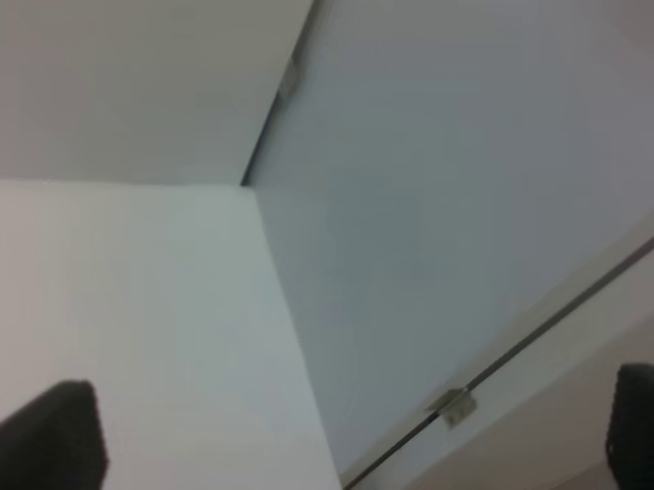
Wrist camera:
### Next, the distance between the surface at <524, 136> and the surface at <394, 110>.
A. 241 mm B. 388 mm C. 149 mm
C

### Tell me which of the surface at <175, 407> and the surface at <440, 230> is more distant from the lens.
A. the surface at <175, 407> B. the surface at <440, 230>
A

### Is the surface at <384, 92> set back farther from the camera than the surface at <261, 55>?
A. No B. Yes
A

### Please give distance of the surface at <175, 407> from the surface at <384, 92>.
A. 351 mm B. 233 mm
A

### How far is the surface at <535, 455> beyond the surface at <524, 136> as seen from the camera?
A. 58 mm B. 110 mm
B

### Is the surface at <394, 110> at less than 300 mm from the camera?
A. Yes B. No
B

